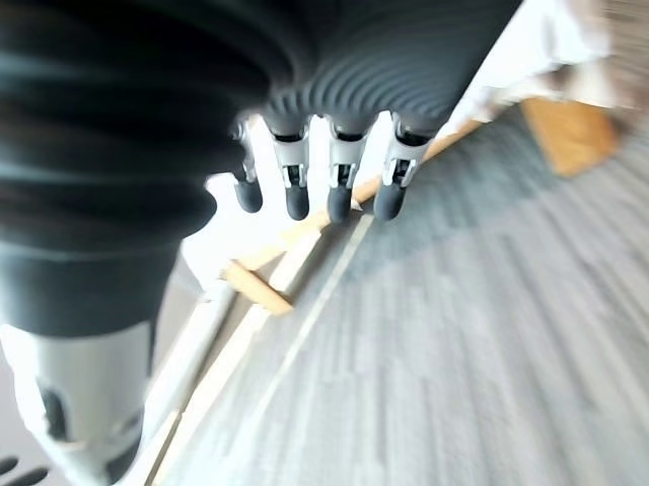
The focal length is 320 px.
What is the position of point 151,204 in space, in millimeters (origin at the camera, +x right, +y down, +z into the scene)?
(-32, -11, 66)

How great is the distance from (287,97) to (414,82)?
34mm

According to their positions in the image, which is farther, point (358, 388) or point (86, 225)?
point (358, 388)

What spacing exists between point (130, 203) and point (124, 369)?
4.6 centimetres

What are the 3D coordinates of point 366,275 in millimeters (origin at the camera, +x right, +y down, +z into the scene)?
(220, 68, 1224)

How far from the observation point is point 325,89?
8.8cm

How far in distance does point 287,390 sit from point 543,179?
102.1cm

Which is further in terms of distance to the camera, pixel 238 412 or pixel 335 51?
pixel 238 412

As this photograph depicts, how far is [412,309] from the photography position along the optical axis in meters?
0.931

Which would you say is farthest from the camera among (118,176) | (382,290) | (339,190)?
(382,290)

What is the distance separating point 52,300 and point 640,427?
68.3 centimetres

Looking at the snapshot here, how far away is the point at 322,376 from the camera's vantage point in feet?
3.358

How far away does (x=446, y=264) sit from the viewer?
94.8cm

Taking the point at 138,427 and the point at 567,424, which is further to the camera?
the point at 567,424

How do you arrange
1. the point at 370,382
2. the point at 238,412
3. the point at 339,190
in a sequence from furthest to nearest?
1. the point at 238,412
2. the point at 370,382
3. the point at 339,190

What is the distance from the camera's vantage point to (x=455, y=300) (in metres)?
0.835

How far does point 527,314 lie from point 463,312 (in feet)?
0.468

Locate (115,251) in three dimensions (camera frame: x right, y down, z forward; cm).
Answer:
(-4.0, -0.1, 6.6)

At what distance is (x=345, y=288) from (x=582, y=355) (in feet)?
2.600

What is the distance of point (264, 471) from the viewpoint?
3.120ft

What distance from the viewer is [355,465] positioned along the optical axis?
73.9 cm

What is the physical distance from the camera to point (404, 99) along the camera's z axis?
9.2 centimetres

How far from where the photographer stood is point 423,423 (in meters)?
0.684
